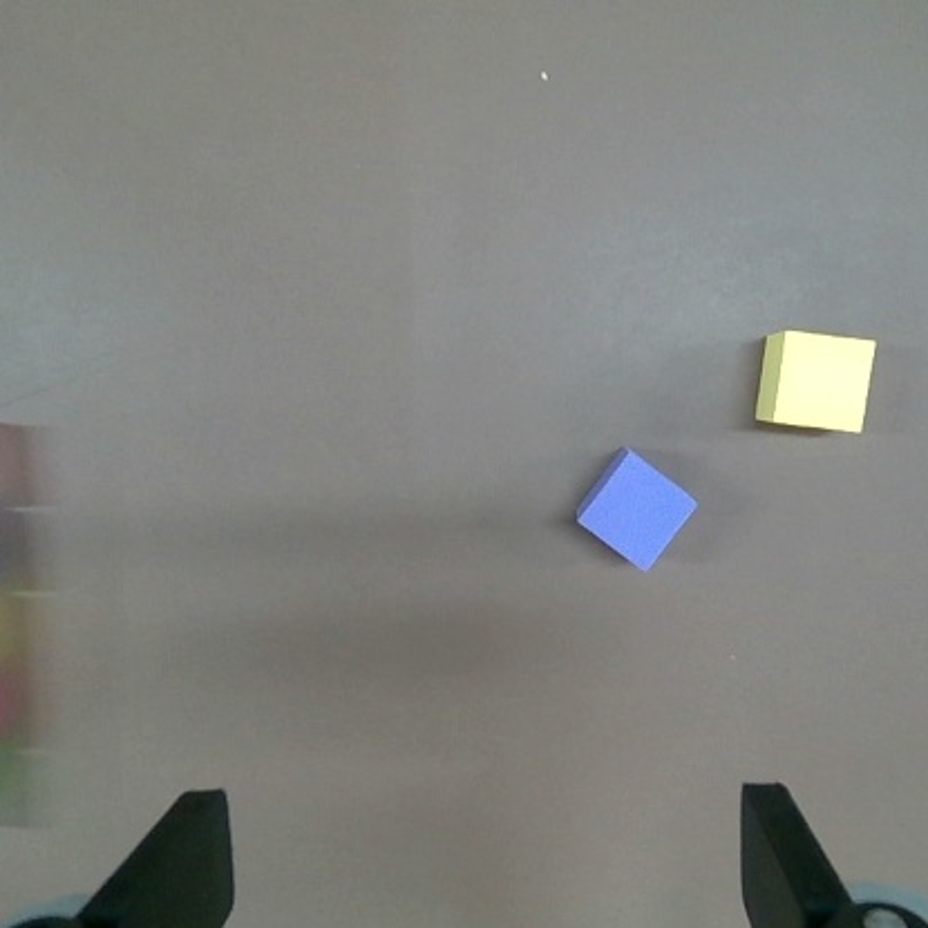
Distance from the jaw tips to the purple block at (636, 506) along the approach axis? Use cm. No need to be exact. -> 43 cm.
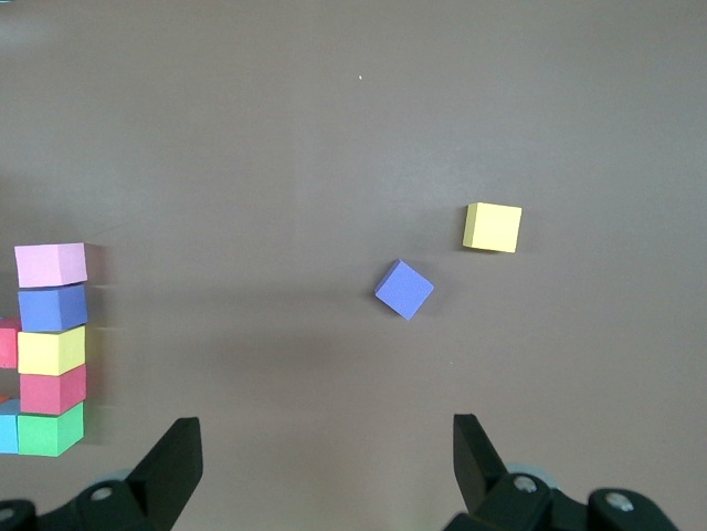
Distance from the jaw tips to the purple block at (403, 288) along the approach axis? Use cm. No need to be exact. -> 43 cm.
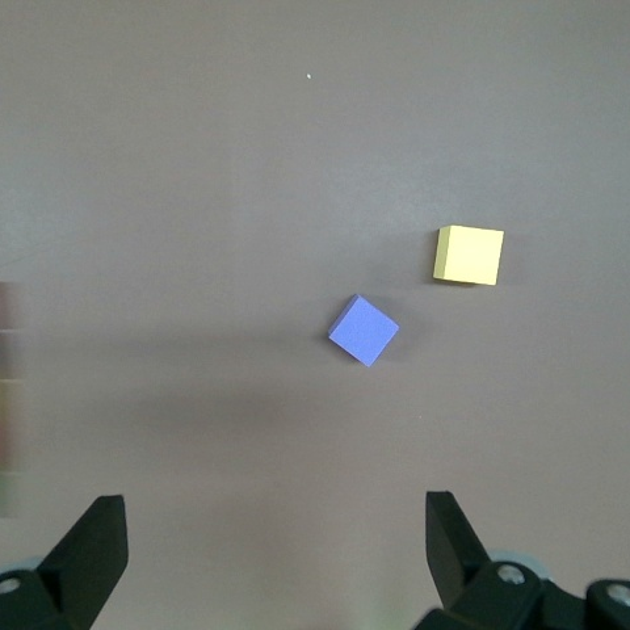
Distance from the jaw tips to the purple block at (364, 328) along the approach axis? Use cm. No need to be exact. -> 43 cm.
